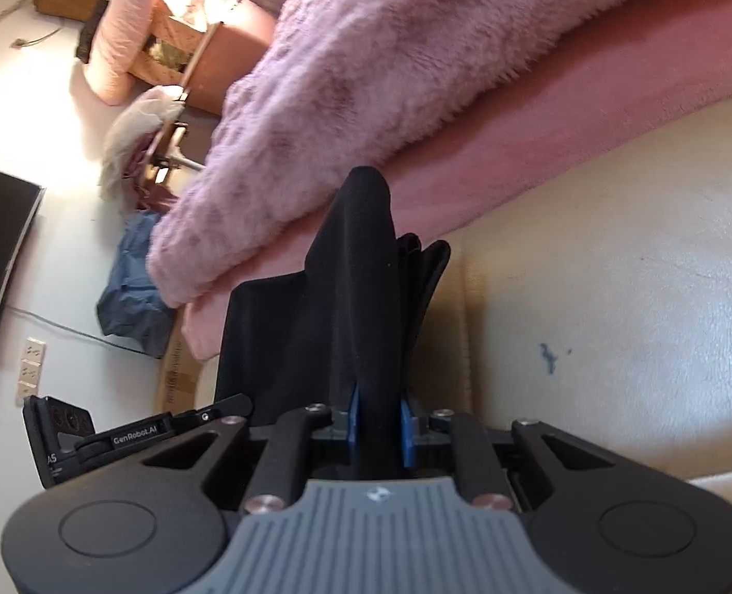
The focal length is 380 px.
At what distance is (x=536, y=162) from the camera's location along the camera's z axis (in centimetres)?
20.2

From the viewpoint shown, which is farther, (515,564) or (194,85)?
(194,85)

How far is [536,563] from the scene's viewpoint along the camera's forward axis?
0.130 ft

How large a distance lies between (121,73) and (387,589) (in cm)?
202.1

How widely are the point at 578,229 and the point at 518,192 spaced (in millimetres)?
50

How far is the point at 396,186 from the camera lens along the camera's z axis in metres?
0.288

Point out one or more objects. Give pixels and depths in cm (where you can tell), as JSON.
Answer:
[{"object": "cardboard box", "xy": [176, 378], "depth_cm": 116.9}, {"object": "pants", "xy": [354, 285]}]

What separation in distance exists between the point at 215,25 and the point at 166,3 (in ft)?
0.845

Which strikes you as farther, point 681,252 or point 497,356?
point 497,356

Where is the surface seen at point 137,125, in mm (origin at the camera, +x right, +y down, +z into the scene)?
(-850, -632, 1141)

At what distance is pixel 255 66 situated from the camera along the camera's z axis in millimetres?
1505

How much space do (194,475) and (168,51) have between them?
191.0 cm

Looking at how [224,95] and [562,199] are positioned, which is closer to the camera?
[562,199]

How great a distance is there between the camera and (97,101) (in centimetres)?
139.9

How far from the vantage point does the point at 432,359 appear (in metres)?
0.236

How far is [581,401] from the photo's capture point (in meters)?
0.152

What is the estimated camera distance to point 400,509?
0.054 m

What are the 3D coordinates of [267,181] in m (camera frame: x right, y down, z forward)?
(-0.088, -0.102, 0.325)
